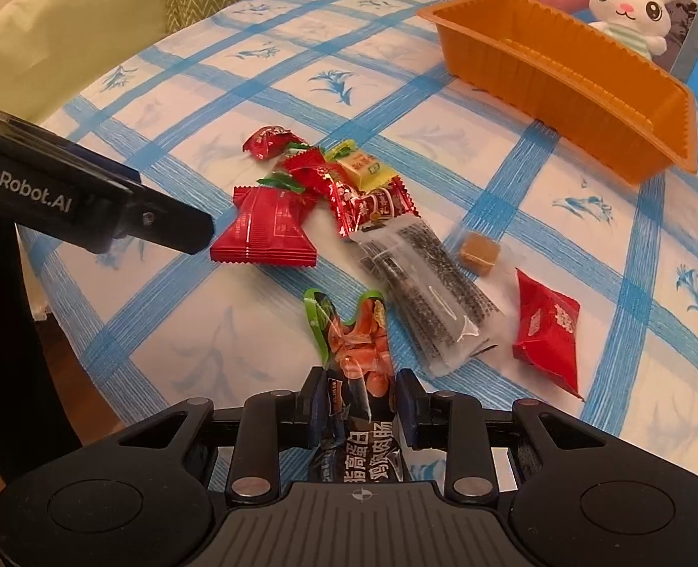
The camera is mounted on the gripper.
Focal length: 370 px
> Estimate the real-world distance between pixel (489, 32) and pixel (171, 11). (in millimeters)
1143
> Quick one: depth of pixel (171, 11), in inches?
36.5
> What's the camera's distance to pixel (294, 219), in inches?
7.3
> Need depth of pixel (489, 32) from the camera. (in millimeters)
354
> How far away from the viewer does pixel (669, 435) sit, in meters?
0.151
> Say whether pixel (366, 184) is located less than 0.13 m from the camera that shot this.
no
